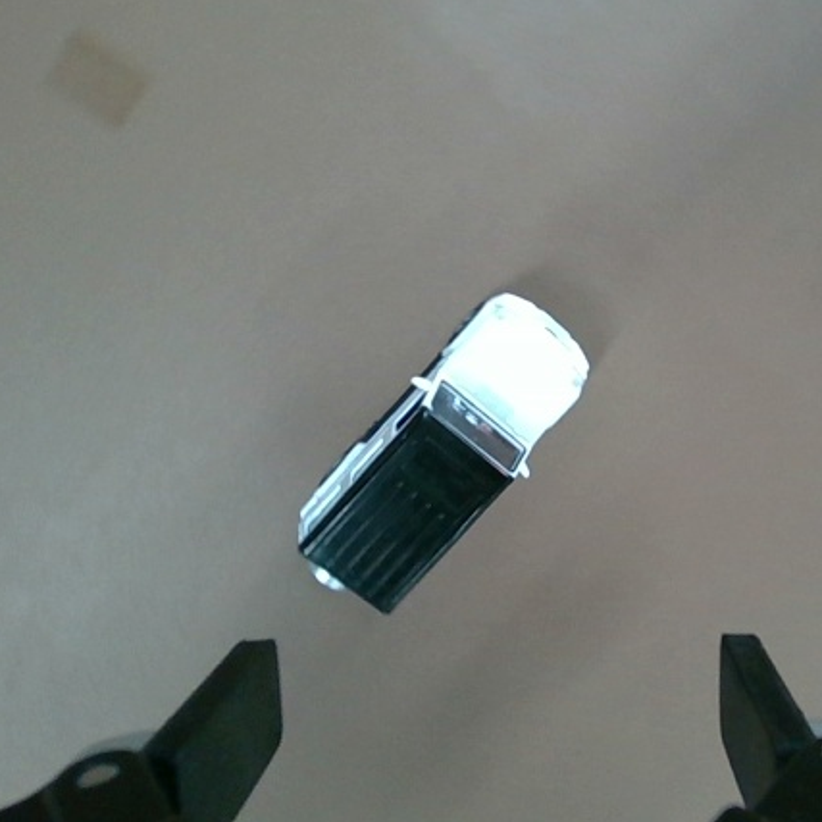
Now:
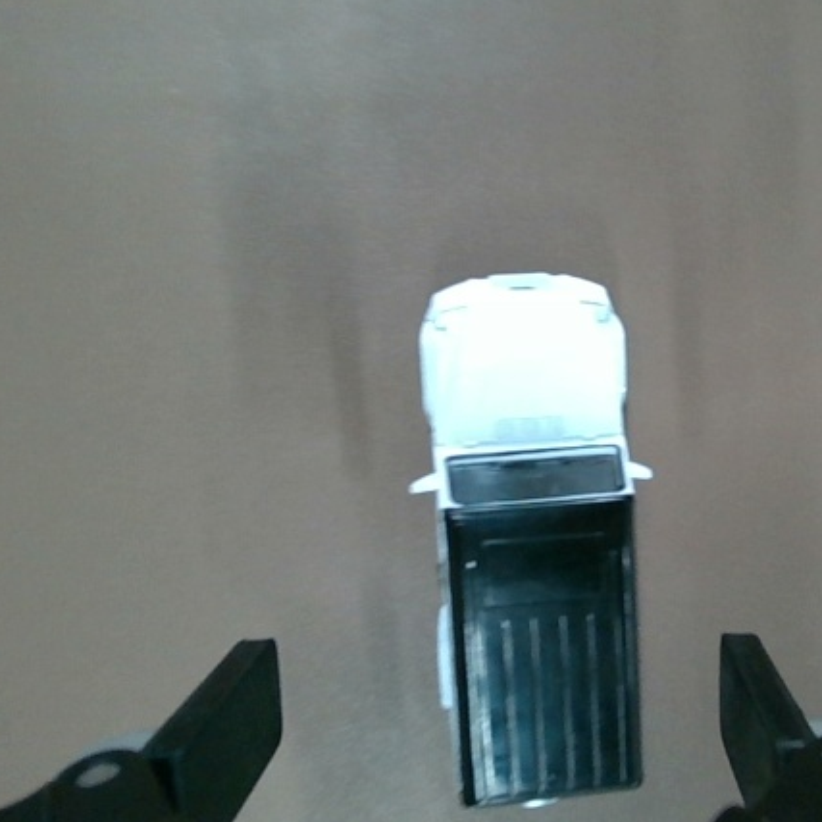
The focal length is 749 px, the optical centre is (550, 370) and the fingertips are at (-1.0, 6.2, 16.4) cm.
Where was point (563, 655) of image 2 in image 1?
[412, 520]
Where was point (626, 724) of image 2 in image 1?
[409, 578]
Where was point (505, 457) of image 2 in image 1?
[470, 405]
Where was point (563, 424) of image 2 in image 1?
[510, 415]
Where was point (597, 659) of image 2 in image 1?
[426, 536]
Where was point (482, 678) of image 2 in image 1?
[365, 498]
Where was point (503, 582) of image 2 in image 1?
[418, 464]
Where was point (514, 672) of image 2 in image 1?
[383, 510]
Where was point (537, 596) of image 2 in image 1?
[427, 484]
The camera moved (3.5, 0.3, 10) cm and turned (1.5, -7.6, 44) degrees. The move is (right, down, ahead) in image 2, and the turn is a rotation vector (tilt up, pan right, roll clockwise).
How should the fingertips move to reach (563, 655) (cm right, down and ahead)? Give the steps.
Match in image 1: (412, 520)
Lens distortion: small
Corrected for the turn = (412, 520) rotated by (-1.5, 7.6, -44) degrees = (652, 556)
Parallax in y = 556 - 655 = -99 px
Pixels from centre = 556 - 370 = 186 px
Depth = (focal length × move down - pixels from centre × move ahead) / parallax = (749 × 0.3 - 186 × 10) / (-99) = (224.7 - 1860) / (-99) = -1635.3 / (-99) = 16.5 cm
Right of the camera = (x - centre x) × depth / focal length = (563 - 550) × 16.5 / 749 = 0.3 cm
Down from the camera = (y - centre y) × depth / focal length = (655 - 370) × 16.5 / 749 = 6.3 cm
Offset = (right, down, depth) - fingertips = (0.3, 6.3, 16.5) - (-1.0, 6.2, 16.4) = (1.3, 0.1, 0.1) cm
If I closed now, would that point be between the fingertips? yes
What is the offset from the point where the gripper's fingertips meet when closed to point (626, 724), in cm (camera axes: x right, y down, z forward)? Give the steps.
Match in image 1: (409, 578)
Lens distortion: small
Corrected for the turn = (409, 578) rotated by (-1.5, 7.6, -44) degrees = (691, 601)
Parallax in y = 601 - 724 = -123 px
Pixels from centre = 601 - 370 = 231 px
Depth = (focal length × move down - pixels from centre × move ahead) / parallax = (749 × 0.3 - 231 × 10) / (-123) = (224.7 - 2310) / (-123) = -2085.3 / (-123) = 17.0 cm
Right of the camera = (x - centre x) × depth / focal length = (626 - 550) × 17.0 / 749 = 1.7 cm
Down from the camera = (y - centre y) × depth / focal length = (724 - 370) × 17.0 / 749 = 8.0 cm
Offset = (right, down, depth) - fingertips = (1.7, 8.0, 17.0) - (-1.0, 6.2, 16.4) = (2.7, 1.8, 0.6) cm
If I closed now, would that point be between the fingertips? no
